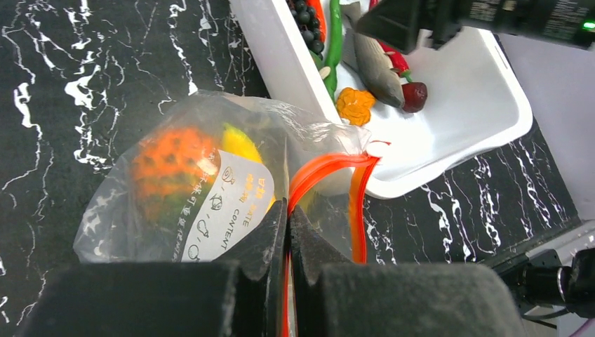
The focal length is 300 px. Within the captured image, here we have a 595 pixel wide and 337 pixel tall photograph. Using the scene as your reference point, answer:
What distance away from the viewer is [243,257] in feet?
0.273

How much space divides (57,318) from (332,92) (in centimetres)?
44.2

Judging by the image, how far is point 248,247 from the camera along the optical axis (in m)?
0.091

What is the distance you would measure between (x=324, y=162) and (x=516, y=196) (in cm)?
60.0

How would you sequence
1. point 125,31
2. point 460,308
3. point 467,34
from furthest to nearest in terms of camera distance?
point 467,34 → point 125,31 → point 460,308

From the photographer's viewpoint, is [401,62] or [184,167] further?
[401,62]

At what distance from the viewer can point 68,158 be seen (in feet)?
1.056

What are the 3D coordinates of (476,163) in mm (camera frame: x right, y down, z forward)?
(340, -15, 556)

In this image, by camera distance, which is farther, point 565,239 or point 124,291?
point 565,239

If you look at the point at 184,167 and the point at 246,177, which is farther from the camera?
the point at 184,167

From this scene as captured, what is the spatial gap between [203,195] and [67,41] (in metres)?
0.318

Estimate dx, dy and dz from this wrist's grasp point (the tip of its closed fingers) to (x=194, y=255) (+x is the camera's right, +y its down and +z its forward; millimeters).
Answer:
(-55, 30, 27)

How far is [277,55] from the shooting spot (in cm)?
33.8

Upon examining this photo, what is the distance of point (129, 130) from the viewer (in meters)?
0.352

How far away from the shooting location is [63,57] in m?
0.346

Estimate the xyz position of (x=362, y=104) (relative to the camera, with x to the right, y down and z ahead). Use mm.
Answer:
(108, -102, 464)

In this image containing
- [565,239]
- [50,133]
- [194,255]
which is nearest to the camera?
[194,255]

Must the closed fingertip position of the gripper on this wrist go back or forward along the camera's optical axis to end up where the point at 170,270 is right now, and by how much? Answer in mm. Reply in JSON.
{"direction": "back", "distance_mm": 115}

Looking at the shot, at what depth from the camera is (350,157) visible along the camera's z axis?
0.491ft

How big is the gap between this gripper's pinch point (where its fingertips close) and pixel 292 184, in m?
0.016

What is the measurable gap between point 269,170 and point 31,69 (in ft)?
1.106

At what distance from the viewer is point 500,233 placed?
20.95 inches

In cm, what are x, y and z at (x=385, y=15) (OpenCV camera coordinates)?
(9.4, -15.7, 30.3)

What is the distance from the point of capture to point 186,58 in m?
0.402

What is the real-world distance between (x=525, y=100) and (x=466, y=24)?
217 mm

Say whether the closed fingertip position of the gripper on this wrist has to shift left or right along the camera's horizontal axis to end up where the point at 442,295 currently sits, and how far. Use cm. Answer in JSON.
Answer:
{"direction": "right", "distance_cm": 1.8}

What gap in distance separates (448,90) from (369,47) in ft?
0.472
